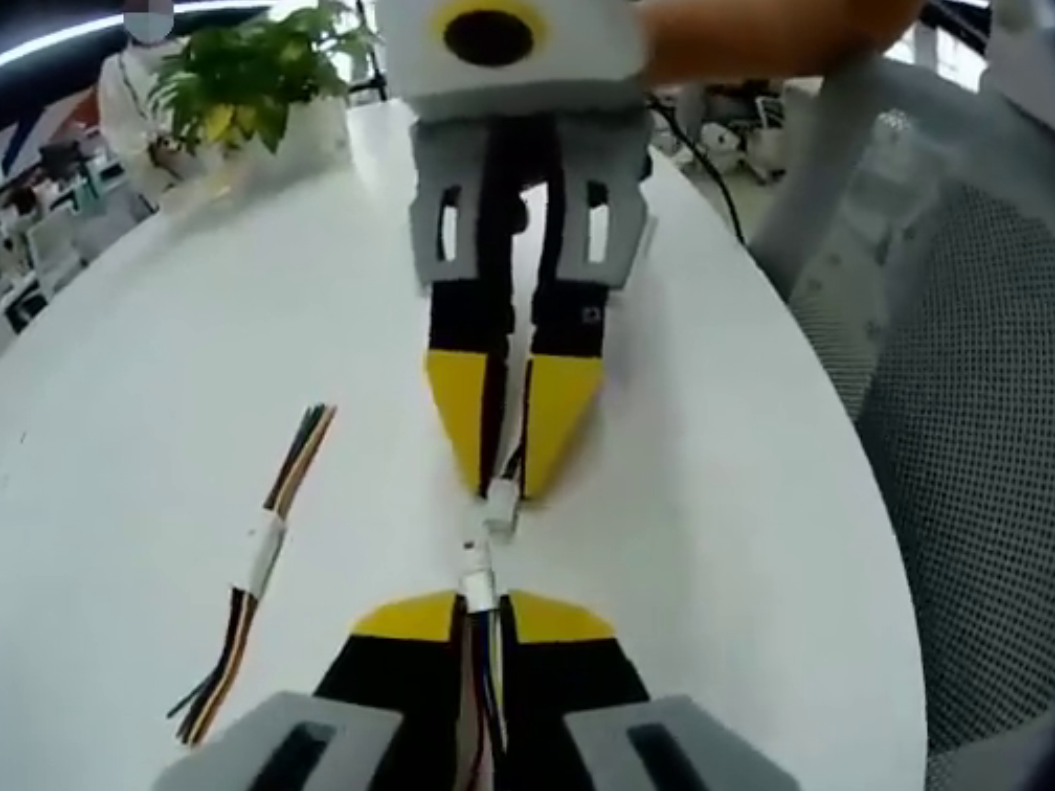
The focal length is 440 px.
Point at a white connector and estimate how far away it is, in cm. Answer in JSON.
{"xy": [503, 494], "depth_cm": 14.3}
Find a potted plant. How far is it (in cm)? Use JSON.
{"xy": [252, 88], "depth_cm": 45.9}
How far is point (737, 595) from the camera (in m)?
0.110
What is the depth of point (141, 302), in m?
0.379
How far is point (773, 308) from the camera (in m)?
0.207
